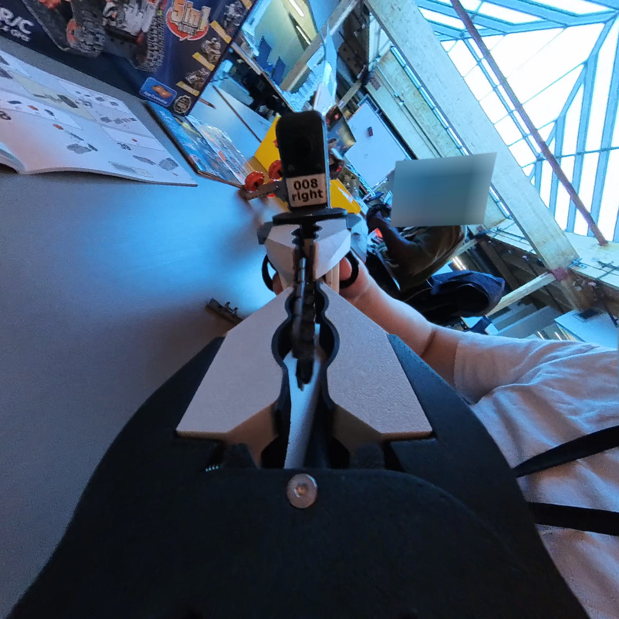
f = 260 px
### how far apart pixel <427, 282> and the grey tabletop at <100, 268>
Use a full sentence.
Pixel <427, 282> and the grey tabletop at <100, 268> sit about 132.9 centimetres from each other.

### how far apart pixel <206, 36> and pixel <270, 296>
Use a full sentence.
Pixel <206, 36> and pixel <270, 296> sit about 36.3 centimetres from each other.

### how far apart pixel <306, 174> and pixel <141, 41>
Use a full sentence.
Pixel <306, 174> and pixel <141, 41> sit about 26.5 centimetres from each other.

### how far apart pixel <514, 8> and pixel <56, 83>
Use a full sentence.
Pixel <514, 8> and pixel <56, 83> sit about 798.2 centimetres from each other.

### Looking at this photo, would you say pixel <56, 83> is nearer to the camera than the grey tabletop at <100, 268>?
no

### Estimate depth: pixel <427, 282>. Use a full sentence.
Pixel <427, 282> has a depth from the camera of 128.1 centimetres.

